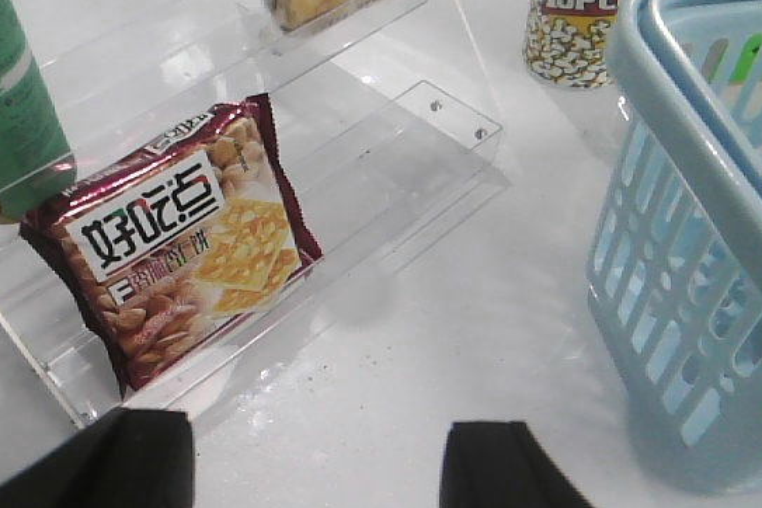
For someone facing the lens head-on, which arm, right or left, could reach the popcorn cup without crossing their body?
left
Does moving the popcorn cup to the image centre require increasing its x-coordinate?
no
